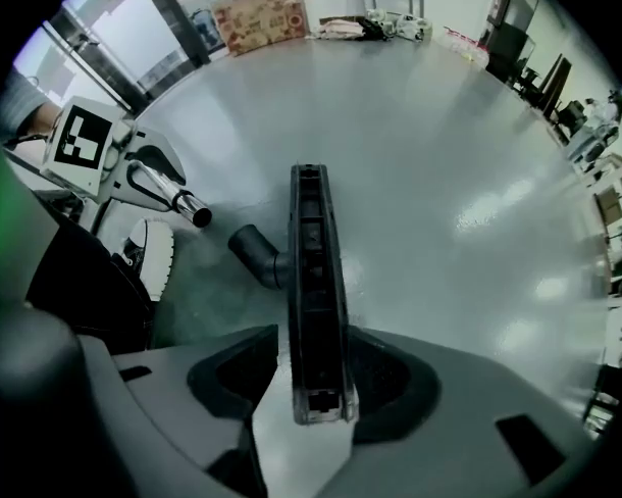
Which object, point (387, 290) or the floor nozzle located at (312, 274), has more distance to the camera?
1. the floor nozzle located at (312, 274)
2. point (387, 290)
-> 2
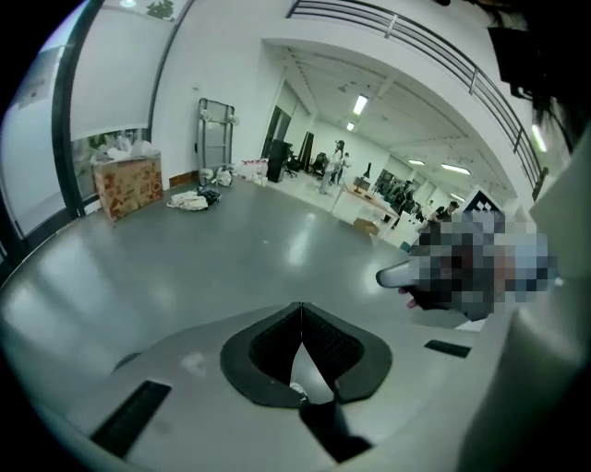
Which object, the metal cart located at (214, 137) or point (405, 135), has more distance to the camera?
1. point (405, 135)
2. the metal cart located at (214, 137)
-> 1
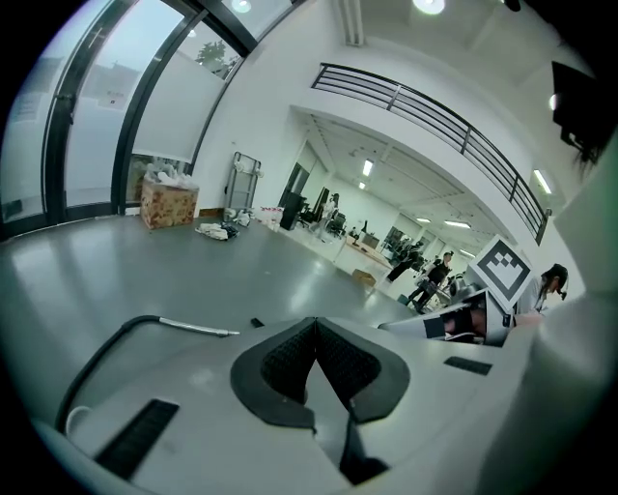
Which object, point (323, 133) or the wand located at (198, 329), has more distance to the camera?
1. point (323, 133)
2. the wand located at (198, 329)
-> 1
